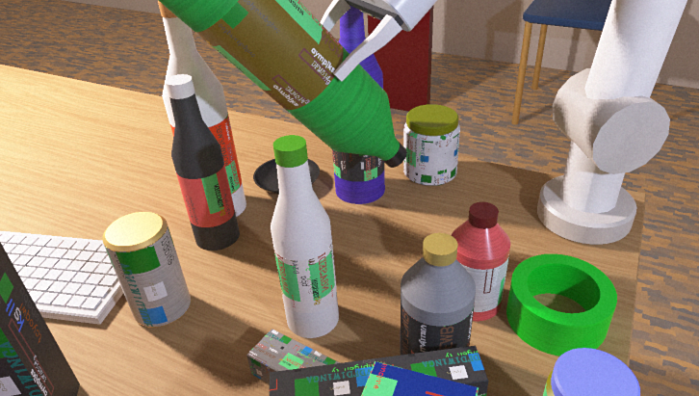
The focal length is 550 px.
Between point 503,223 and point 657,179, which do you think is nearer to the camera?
point 503,223

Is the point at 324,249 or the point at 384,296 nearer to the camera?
the point at 324,249

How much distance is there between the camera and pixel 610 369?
40.1 centimetres

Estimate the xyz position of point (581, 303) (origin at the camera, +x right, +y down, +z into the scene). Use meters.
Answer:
(0.268, 0.123, 0.622)

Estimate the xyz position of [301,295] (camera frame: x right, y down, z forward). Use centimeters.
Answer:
(-5.0, 10.1, 57.0)

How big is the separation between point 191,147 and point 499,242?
1.218 feet

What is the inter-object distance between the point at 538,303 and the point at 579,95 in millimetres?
266

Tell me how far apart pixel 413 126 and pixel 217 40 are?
36.8 centimetres

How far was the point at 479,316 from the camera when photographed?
60.9 cm

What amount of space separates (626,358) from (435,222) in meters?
0.297

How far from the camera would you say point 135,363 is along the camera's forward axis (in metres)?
0.594

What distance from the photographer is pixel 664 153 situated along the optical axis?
205.4 centimetres

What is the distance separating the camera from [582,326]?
0.539m

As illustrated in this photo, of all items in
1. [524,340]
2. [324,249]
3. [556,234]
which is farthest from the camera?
[556,234]

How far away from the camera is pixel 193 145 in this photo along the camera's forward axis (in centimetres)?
65.6

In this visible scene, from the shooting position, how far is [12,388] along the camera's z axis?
484 mm

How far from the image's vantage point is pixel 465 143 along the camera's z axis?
2.195 m
